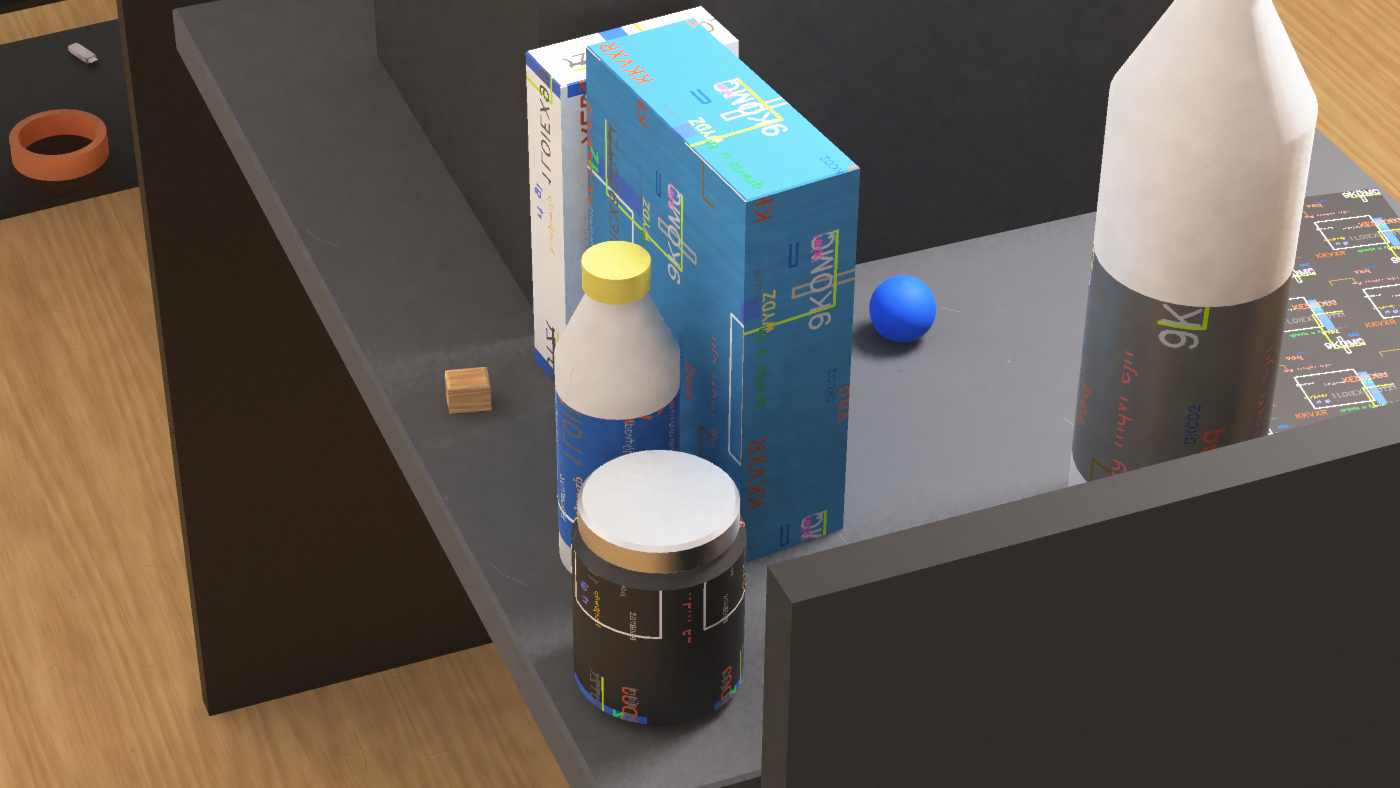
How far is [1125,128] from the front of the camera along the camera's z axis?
1254 mm

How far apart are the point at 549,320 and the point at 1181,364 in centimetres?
33.3

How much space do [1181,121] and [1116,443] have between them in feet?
0.559

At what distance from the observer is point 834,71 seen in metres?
1.501

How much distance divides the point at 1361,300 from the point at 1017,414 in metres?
0.201

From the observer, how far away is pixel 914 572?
95.0 cm

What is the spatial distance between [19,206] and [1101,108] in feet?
4.942

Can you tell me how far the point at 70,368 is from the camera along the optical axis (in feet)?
8.621

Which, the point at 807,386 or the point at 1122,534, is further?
the point at 807,386

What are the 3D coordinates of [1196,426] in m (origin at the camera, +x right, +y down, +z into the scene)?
(0.219, 0.014, 1.318)

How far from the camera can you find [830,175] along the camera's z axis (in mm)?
1275

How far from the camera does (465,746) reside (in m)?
2.246

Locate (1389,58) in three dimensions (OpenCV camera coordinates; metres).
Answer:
(0.712, -0.347, 3.080)

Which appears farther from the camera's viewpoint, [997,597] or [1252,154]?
[1252,154]

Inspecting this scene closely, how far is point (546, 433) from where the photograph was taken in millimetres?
1459

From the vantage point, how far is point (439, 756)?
7.340ft

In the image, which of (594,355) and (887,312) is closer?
(594,355)
